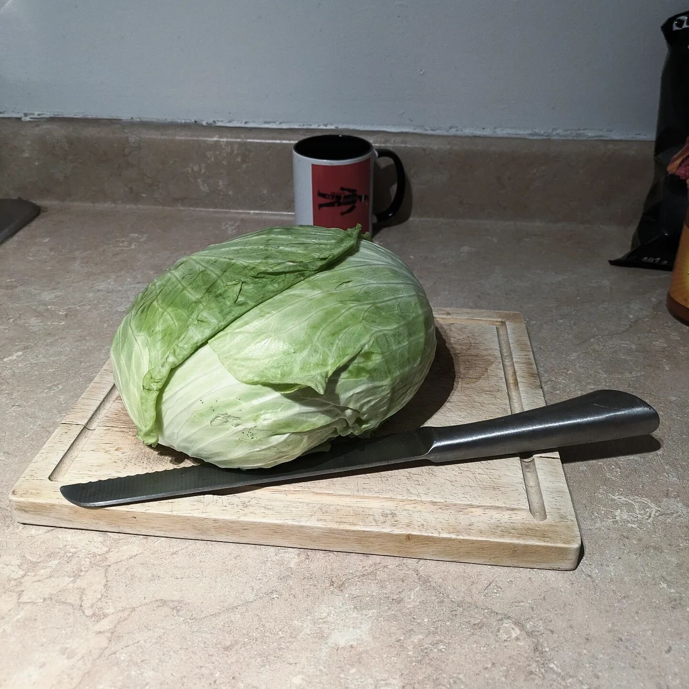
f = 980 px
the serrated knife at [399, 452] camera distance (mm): 619
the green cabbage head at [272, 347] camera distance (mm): 569
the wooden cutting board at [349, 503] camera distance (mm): 597
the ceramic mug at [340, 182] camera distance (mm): 877
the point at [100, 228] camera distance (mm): 986
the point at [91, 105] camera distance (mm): 989
